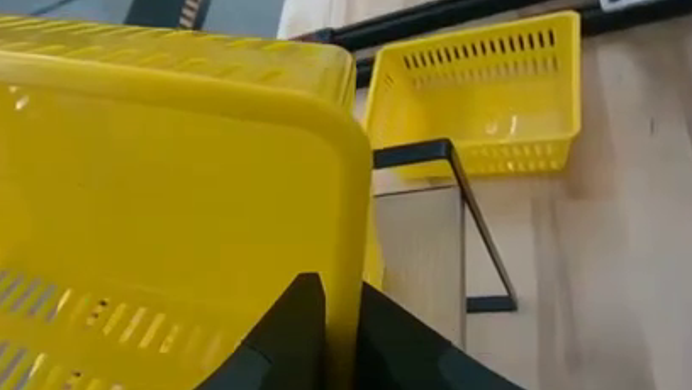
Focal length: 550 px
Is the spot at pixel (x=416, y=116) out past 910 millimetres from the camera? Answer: no
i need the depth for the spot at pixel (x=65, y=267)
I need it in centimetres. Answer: 19.6
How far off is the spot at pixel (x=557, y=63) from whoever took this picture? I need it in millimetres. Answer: 480
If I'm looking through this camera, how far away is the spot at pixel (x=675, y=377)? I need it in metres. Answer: 0.351
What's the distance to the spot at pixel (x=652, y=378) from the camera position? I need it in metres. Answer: 0.355
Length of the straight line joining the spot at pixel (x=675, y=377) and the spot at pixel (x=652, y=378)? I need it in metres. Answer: 0.012
